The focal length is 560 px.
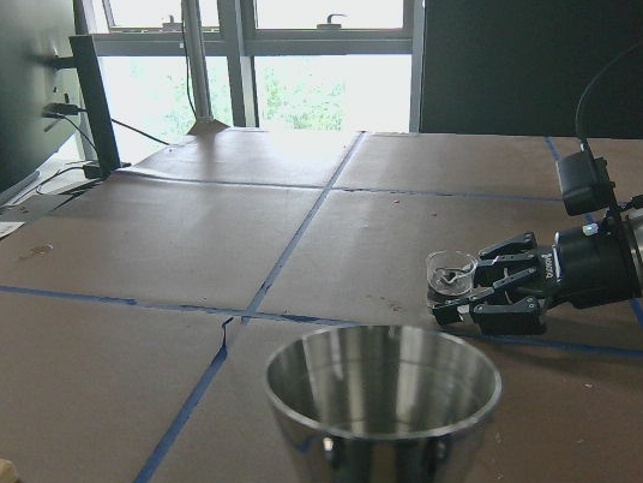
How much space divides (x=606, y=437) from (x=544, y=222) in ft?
1.40

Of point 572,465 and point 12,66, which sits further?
point 12,66

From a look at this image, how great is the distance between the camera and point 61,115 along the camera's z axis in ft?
3.51

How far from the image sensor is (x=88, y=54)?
103.1cm

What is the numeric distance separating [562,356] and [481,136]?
2.645 feet

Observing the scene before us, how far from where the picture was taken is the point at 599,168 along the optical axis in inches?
17.45

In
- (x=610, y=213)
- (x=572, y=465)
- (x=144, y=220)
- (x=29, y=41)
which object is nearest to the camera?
(x=572, y=465)

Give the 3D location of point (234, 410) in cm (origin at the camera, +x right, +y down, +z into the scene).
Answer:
(-7.1, 13.8, 45.3)

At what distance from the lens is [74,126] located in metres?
1.11

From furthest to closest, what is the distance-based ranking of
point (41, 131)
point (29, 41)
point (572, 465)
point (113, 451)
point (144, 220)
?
point (41, 131) → point (29, 41) → point (144, 220) → point (113, 451) → point (572, 465)

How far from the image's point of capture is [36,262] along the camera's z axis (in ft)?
2.33

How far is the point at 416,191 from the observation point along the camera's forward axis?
3.001ft

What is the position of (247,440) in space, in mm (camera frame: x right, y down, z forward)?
(-56, 152, 422)

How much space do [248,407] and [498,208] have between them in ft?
1.77

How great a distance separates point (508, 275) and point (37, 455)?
420mm

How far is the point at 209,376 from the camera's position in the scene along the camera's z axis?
494mm

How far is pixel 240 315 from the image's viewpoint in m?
0.58

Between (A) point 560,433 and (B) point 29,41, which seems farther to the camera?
(B) point 29,41

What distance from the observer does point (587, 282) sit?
0.46 m

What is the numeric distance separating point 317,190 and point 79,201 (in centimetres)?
38.4

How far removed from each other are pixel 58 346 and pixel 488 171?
0.76 meters

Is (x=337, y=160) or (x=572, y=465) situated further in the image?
(x=337, y=160)

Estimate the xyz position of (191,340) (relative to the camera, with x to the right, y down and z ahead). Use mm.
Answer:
(-127, 97, 545)
